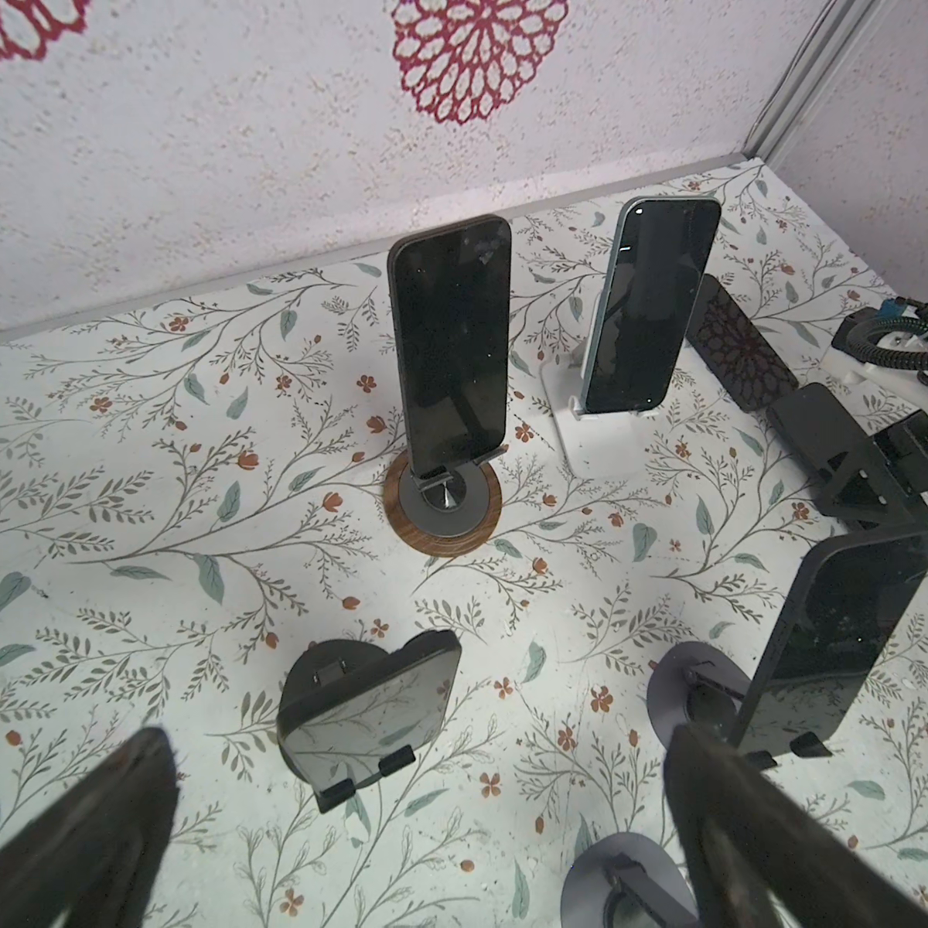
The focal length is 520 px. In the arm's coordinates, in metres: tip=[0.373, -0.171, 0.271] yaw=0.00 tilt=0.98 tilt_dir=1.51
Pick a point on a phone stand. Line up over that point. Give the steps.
Phone stand: pixel (625, 878)
Where the gripper would land: (388, 767)
Offset right in the picture ≈ 0.138 m
Offset up in the picture ≈ -0.054 m
Picture right, in the arm's axes = (cos(yaw), sin(yaw)) = (cos(0.00), sin(0.00)) = (1.000, 0.000)
Picture up, in the arm's axes = (-sin(yaw), cos(yaw)) = (0.000, 1.000)
Move = offset right × picture right + offset up × picture up = 0.138 × (1.000, 0.000) + (-0.054) × (0.000, 1.000) = (0.138, -0.054) m
Target = tip + move = (0.373, -0.171) + (0.138, -0.054) = (0.511, -0.225) m
Distance to move = √(0.138² + (-0.054)²) = 0.148 m
Lined up already (within 0.02 m)? 0.148 ≥ 0.02, so no
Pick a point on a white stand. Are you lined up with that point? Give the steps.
White stand: pixel (605, 439)
Where the gripper would land: (388, 767)
Offset right in the picture ≈ 0.180 m
Offset up in the picture ≈ 0.228 m
Picture right, in the arm's axes = (cos(yaw), sin(yaw)) = (cos(0.00), sin(0.00)) = (1.000, 0.000)
Picture up, in the arm's axes = (-sin(yaw), cos(yaw)) = (0.000, 1.000)
Move = offset right × picture right + offset up × picture up = 0.180 × (1.000, 0.000) + 0.228 × (0.000, 1.000) = (0.180, 0.228) m
Target = tip + move = (0.373, -0.171) + (0.180, 0.228) = (0.553, 0.057) m
Distance to move = √(0.180² + 0.228²) = 0.290 m
Lined up (within 0.02 m)? 0.290 ≥ 0.02, so no
